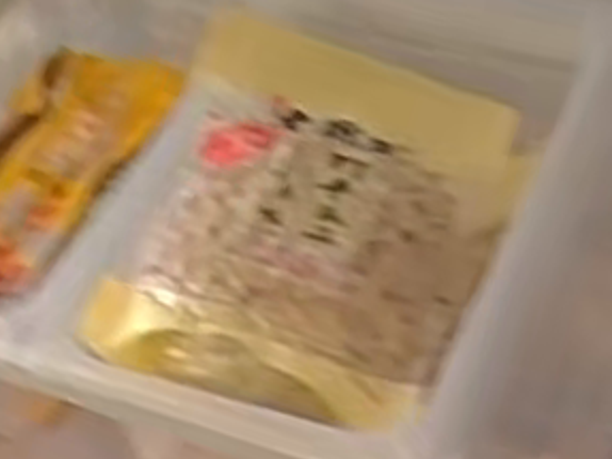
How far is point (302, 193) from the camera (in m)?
0.66
